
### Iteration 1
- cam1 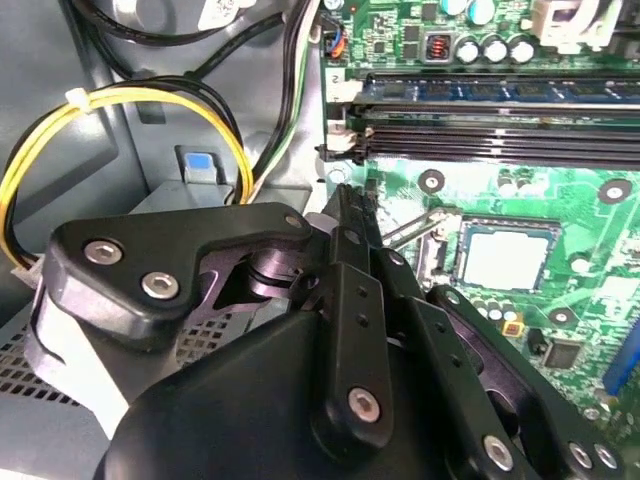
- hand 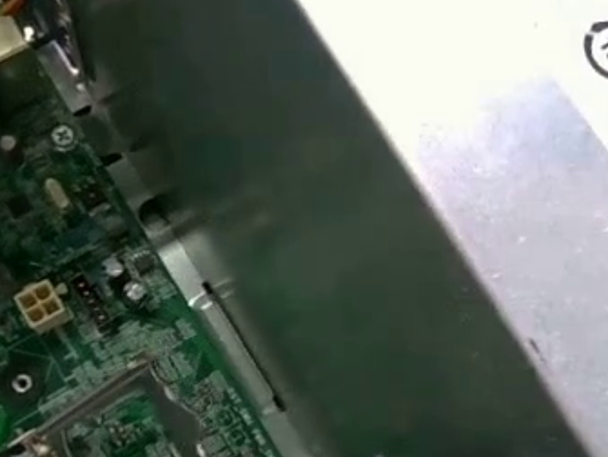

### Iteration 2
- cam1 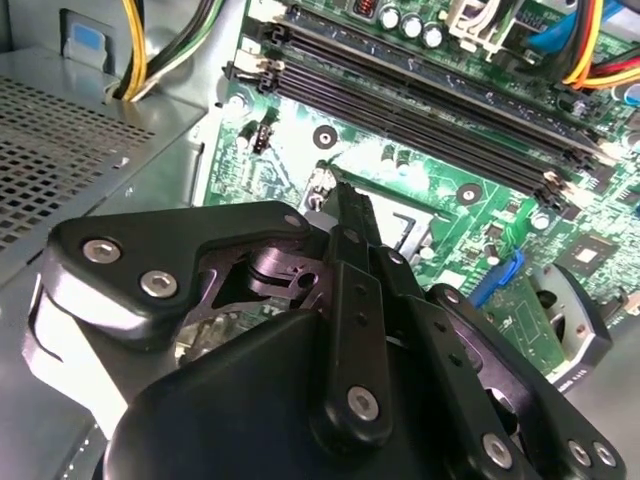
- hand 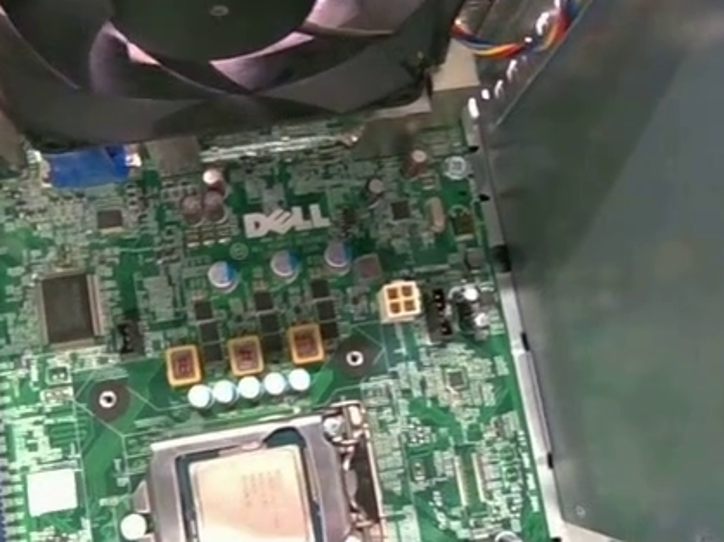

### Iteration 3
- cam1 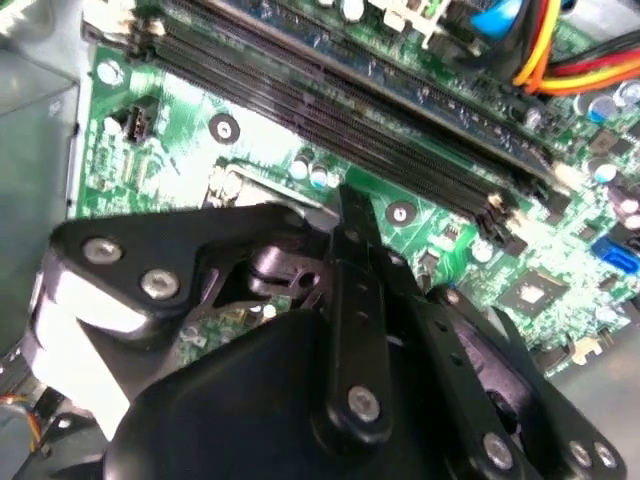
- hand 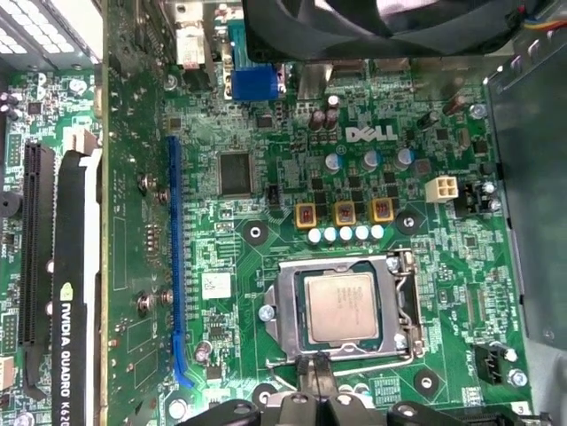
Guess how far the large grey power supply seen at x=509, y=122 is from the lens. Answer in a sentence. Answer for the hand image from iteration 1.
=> The distance between the lens and the large grey power supply seen at x=509, y=122 is 72 millimetres.
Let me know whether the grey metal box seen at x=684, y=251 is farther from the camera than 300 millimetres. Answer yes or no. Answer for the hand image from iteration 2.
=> no
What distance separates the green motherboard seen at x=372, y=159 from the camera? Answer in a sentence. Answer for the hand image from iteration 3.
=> The green motherboard seen at x=372, y=159 is at a depth of 168 millimetres.
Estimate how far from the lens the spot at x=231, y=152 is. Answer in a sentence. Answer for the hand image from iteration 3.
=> Measured from the camera, the spot at x=231, y=152 is 173 millimetres away.
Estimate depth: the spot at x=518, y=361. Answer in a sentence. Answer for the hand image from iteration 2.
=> From where the picture was taken, the spot at x=518, y=361 is about 224 millimetres away.
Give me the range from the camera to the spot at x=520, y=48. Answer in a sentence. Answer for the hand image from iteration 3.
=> From the look of it, the spot at x=520, y=48 is 167 millimetres from the camera.
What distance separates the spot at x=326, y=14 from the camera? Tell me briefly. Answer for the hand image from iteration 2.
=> The scene depth at the spot at x=326, y=14 is 169 millimetres.
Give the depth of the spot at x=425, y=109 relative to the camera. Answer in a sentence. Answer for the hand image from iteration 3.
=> The camera is separated from the spot at x=425, y=109 by 181 millimetres.
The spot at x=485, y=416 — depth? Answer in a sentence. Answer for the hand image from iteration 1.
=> From the lens, the spot at x=485, y=416 is about 81 millimetres away.
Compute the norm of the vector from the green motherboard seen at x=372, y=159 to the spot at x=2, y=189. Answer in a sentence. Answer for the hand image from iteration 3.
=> The segment joining the green motherboard seen at x=372, y=159 and the spot at x=2, y=189 has a length of 176 millimetres.
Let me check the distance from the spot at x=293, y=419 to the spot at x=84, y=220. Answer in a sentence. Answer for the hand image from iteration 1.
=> Measured in 3D, the distance from the spot at x=293, y=419 to the spot at x=84, y=220 is 83 millimetres.
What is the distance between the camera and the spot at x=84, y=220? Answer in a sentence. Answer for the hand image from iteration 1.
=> The spot at x=84, y=220 lies at roughly 203 millimetres from the camera.
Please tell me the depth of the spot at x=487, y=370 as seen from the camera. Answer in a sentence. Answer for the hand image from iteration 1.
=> From the lens, the spot at x=487, y=370 is about 75 millimetres away.
